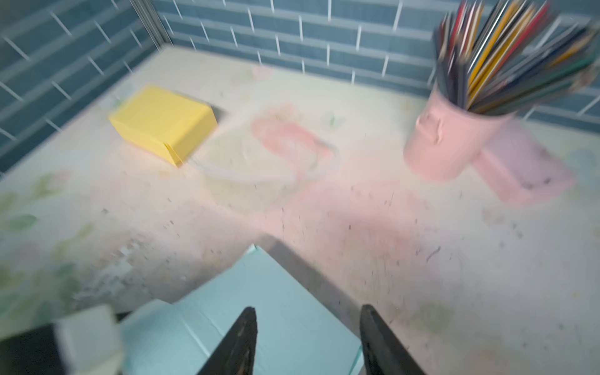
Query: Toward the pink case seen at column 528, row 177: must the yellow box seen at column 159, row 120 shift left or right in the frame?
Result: Right
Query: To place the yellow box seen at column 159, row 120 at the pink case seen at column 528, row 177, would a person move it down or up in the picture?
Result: Down
